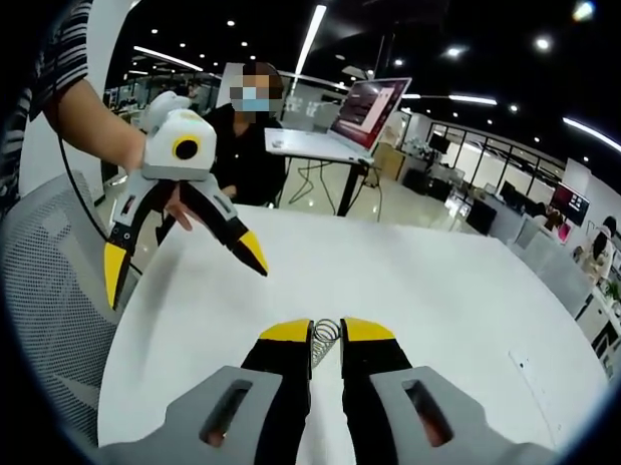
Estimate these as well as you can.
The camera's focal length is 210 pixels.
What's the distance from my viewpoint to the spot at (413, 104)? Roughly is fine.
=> 188 in.
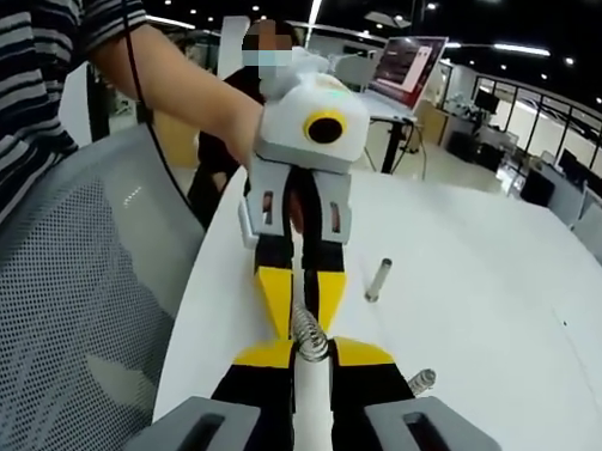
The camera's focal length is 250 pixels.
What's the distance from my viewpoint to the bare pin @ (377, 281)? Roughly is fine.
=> 10 in.
